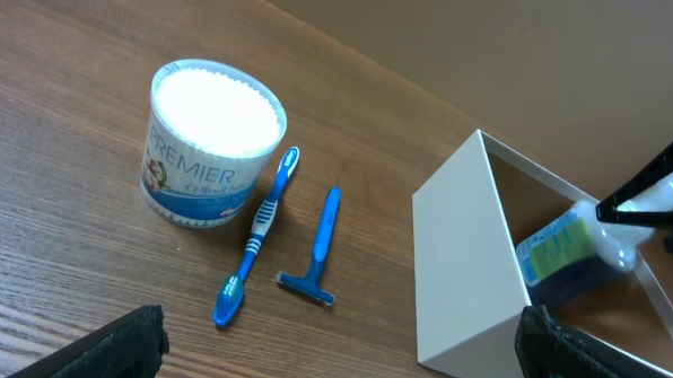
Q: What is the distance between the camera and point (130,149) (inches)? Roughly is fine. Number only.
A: 11
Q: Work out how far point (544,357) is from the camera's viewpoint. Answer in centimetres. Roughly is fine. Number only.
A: 8
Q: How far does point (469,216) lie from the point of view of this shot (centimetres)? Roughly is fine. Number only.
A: 28
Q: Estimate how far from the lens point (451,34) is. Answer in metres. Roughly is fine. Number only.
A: 0.56
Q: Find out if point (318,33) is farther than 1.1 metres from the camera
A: No
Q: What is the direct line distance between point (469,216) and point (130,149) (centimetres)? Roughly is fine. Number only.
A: 26
